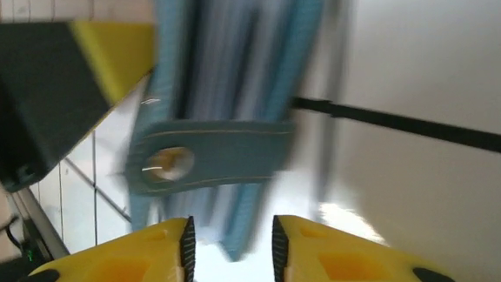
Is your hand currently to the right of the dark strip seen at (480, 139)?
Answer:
nope
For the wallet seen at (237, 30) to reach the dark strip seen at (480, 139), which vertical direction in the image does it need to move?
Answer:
down
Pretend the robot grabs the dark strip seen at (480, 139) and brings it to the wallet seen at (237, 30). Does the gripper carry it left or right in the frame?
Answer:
left
